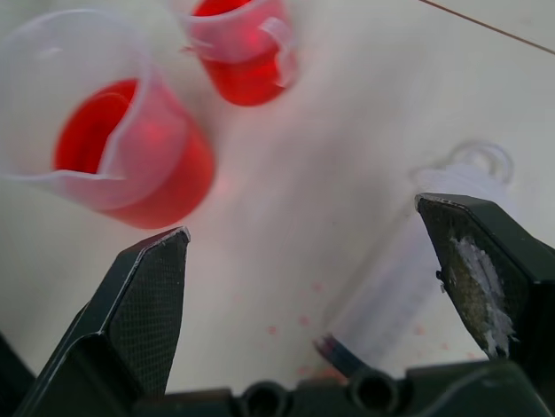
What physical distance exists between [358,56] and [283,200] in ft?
0.393

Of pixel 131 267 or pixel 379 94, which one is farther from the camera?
pixel 379 94

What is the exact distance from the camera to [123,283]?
66 millimetres

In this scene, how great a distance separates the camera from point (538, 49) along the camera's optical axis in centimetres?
24.1

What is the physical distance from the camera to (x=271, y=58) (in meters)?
0.215

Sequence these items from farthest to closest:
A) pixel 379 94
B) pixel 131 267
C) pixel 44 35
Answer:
pixel 379 94, pixel 44 35, pixel 131 267

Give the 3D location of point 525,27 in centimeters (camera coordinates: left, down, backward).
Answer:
(-17.5, -12.8, -24.8)

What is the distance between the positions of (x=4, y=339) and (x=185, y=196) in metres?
0.151

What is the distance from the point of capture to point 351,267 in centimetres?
20.6

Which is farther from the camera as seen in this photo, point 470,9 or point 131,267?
point 470,9

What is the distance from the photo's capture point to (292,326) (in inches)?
7.83

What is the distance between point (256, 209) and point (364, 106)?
0.335ft

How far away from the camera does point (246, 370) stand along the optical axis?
0.194m

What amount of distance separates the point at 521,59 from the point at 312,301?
0.712ft

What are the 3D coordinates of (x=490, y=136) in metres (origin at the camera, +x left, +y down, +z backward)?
(-0.133, -0.045, -0.219)

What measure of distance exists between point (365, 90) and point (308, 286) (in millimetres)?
139

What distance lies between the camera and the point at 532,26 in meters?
0.248

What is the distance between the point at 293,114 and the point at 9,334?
0.237 metres

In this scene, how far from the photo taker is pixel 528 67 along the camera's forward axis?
0.236m

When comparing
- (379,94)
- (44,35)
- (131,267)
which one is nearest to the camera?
(131,267)

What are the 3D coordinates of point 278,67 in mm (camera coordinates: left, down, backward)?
(-1, -91, -227)

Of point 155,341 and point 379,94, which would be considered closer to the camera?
point 155,341

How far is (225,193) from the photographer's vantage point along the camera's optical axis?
23.1 centimetres
